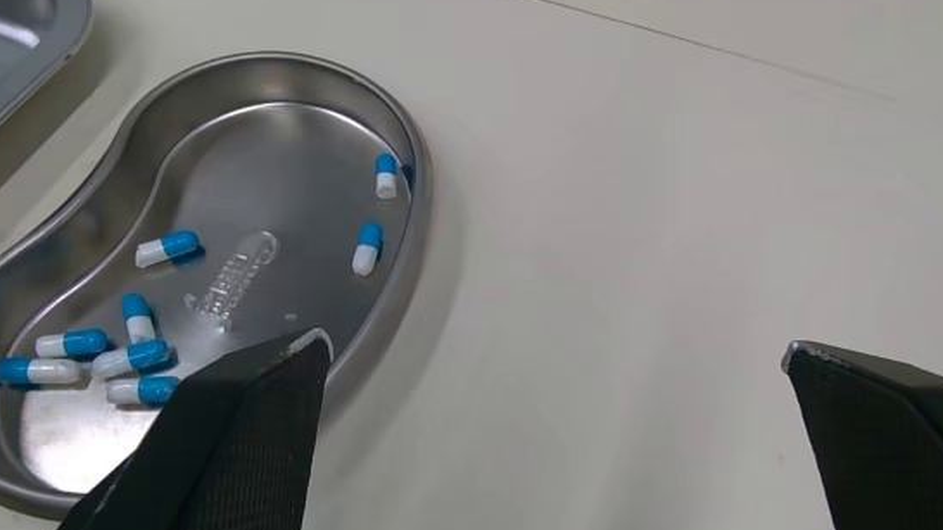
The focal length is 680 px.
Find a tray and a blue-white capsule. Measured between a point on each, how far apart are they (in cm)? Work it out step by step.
Tray: pixel (251, 152), depth ≈ 25.8 cm
Blue-white capsule: pixel (147, 354), depth ≈ 20.4 cm
Offset across the image ≈ 7.5 cm
Depth offset = 25.8 - 20.4 = 5.4 cm
Total distance = √(offset across the image² + depth offset²) = √(7.5² + 5.4²) = 9.2 cm
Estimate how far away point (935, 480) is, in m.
0.068
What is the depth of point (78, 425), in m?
0.198
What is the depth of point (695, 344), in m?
0.231
